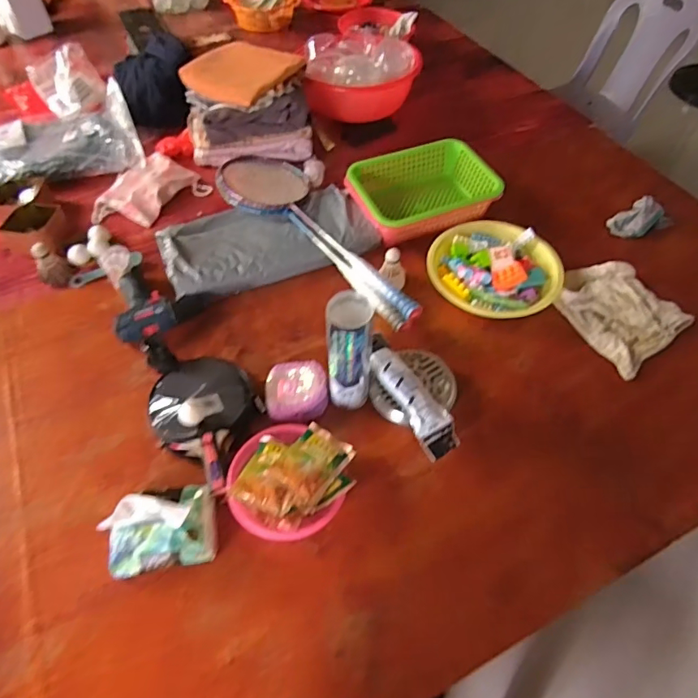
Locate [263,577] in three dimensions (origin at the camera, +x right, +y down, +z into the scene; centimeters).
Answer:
(-12.0, 32.0, 68.3)

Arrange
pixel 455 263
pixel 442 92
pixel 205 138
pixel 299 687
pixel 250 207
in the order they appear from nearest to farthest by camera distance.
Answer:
pixel 299 687, pixel 455 263, pixel 250 207, pixel 205 138, pixel 442 92

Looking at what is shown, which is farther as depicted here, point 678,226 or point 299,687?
point 678,226

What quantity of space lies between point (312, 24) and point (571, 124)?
1.01 meters

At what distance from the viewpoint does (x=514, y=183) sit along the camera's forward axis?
4.197 ft

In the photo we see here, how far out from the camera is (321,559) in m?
0.69

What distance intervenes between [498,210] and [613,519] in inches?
34.25

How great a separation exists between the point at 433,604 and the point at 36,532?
586 mm

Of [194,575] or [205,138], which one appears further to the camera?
[205,138]

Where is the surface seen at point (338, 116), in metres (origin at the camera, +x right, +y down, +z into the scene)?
(-0.027, -0.611, 1.282)

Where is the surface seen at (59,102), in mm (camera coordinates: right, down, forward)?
(-786, -669, 1326)

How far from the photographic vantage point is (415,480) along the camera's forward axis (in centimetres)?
76.3

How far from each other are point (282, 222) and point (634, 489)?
0.83 meters

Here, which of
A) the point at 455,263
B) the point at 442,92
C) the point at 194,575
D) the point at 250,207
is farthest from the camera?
the point at 442,92

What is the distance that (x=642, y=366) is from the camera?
2.917 ft

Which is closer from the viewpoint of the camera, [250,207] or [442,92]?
[250,207]

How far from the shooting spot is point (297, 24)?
1.74m

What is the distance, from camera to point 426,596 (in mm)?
649

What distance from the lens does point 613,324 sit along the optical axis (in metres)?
0.93

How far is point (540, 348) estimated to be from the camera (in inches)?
35.37

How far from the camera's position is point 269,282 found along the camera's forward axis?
997 mm

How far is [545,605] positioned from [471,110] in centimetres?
126.9

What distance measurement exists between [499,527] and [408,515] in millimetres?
130
